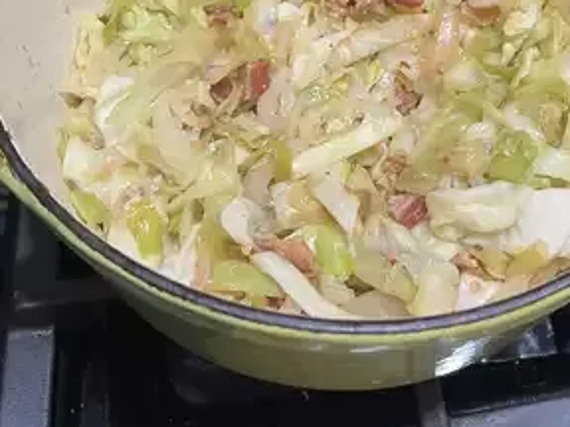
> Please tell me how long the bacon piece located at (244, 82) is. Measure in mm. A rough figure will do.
It's 25mm long.
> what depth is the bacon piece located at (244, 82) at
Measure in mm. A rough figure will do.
The camera is 638mm from the bacon piece located at (244, 82).
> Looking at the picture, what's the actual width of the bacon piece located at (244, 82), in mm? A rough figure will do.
About 15mm across.
